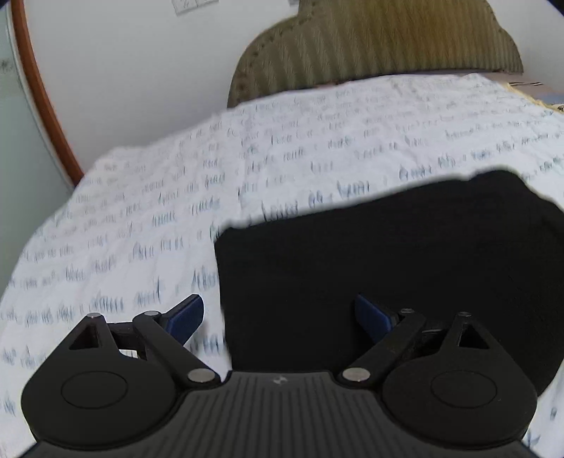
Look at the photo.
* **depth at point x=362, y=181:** 26.8 cm.
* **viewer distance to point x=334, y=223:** 21.0 cm.
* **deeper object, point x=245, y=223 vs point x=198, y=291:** Point x=245, y=223.
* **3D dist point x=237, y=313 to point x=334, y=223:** 10.5 cm.
